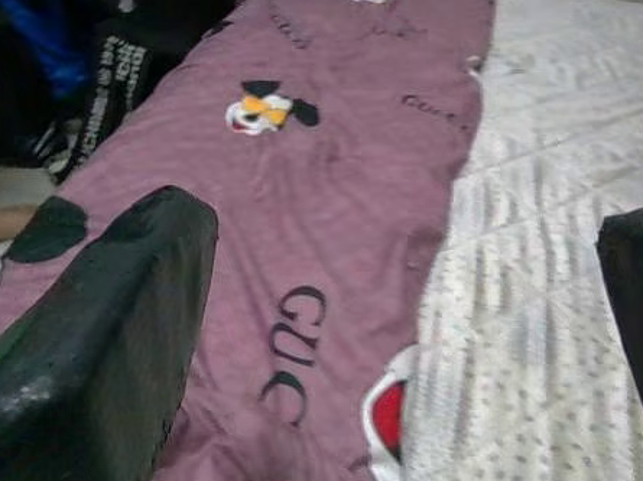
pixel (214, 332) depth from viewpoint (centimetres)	49.4
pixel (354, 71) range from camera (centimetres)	83.4
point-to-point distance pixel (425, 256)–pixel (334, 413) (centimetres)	19.9
